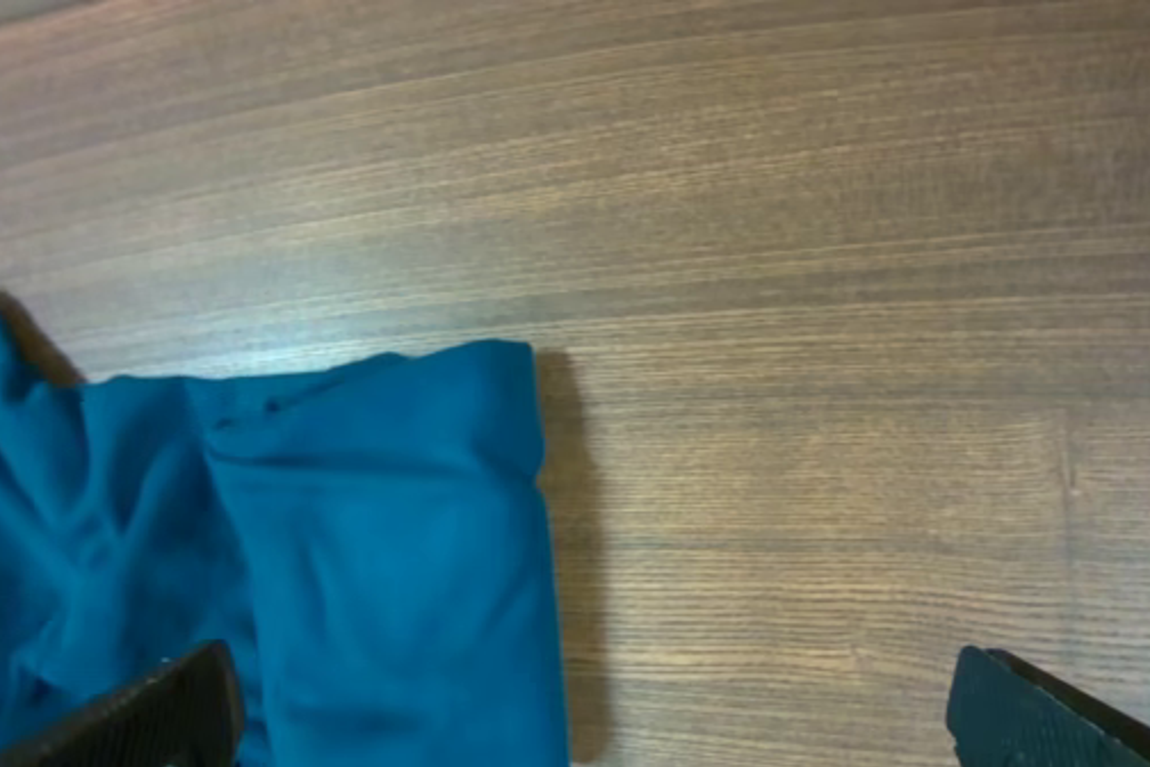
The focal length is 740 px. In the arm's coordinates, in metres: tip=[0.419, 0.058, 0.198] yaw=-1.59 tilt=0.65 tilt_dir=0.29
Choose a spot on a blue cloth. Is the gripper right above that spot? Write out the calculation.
Blue cloth: pixel (295, 514)
Going straight down, the gripper lands at: (729, 591)
Gap right in the image ≈ -0.181 m
Gap up in the image ≈ 0.030 m
Image right, in the arm's axes = (cos(yaw), sin(yaw)) = (cos(-1.59), sin(-1.59)) = (-0.019, -1.000)
Image up, in the arm's axes = (-sin(yaw), cos(yaw)) = (1.000, -0.019)
Move = gap right × image right + gap up × image up = -0.181 × (-0.019, -1.000) + 0.030 × (1.000, -0.019) = (0.033, 0.180) m
Target = tip + move = (0.419, 0.058) + (0.033, 0.180) = (0.452, 0.238) m
Distance to move = √(0.033² + 0.180²) = 0.183 m
Lined up (within 0.02 m)? 0.183 ≥ 0.02, so no
